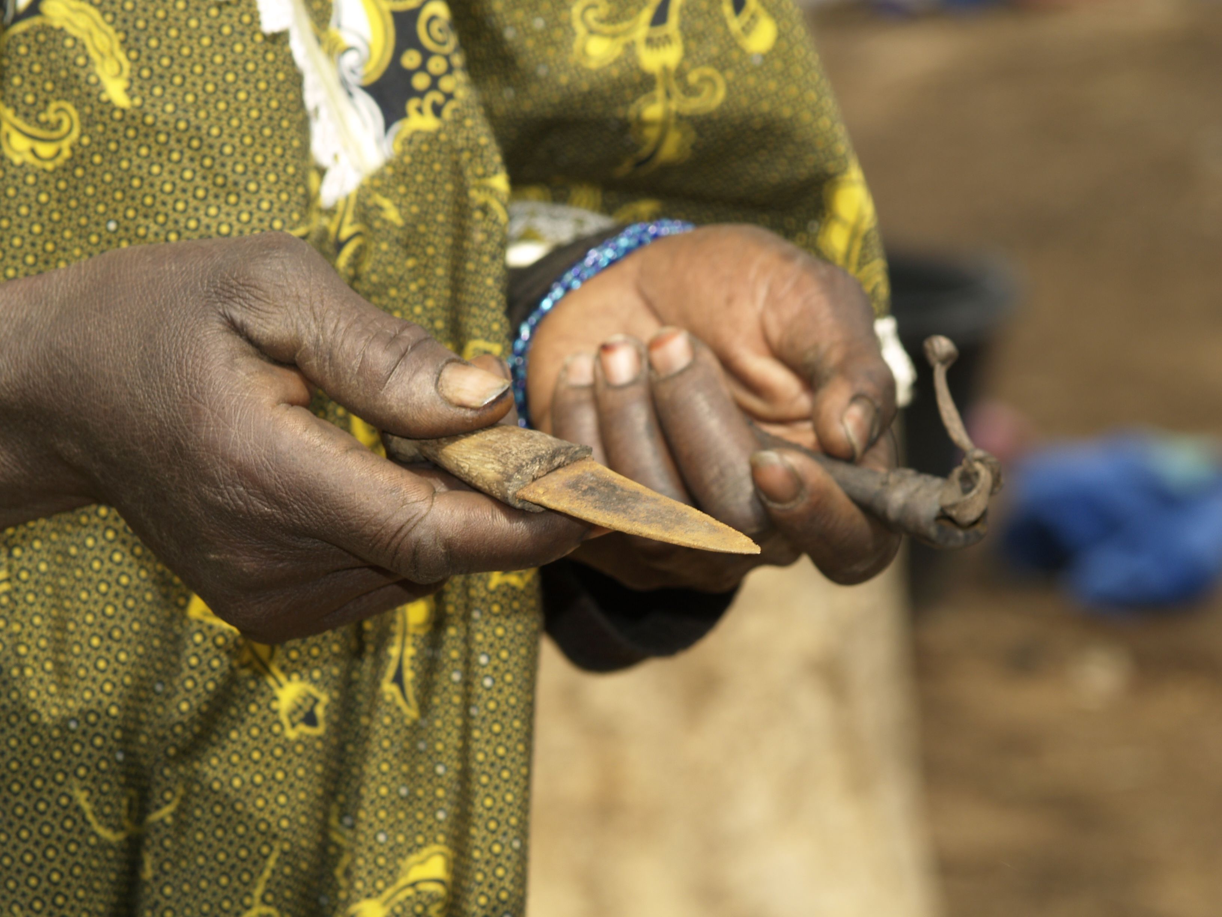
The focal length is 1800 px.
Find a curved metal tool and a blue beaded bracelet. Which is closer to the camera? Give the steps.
Curved metal tool: pixel (917, 489), depth ~ 46.3 cm
Blue beaded bracelet: pixel (575, 281), depth ~ 52.0 cm
Comparison: 46.3 < 52.0
Answer: curved metal tool
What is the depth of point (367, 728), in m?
0.47
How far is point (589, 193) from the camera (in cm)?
55.6
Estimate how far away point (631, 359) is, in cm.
48.6
